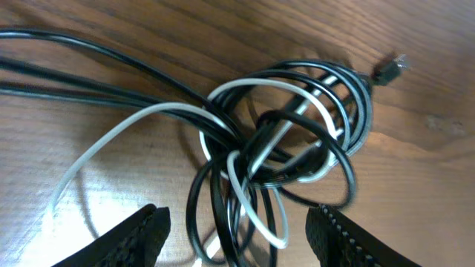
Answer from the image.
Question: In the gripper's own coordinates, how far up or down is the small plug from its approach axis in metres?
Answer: 0.032 m up

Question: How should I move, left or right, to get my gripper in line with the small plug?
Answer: right

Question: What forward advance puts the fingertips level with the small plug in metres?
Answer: roughly 0.137 m

